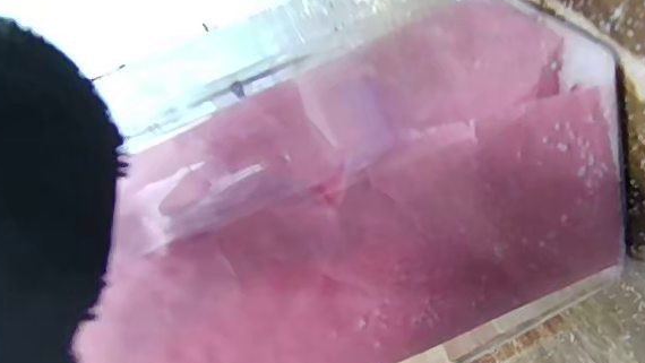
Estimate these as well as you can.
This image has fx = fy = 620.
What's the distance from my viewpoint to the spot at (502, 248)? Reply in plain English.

The camera is 10.7 centimeters from the spot at (502, 248).

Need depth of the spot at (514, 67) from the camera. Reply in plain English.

It's 10.6 centimeters away.

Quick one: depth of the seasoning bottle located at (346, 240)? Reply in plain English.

Estimated at 9.8 centimeters.

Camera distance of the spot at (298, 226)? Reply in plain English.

It's 9.5 centimeters away.

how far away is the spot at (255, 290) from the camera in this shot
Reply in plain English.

I'd estimate 9.6 centimeters.

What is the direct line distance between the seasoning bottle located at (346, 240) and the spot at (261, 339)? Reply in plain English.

That's roughly 2.1 centimeters.

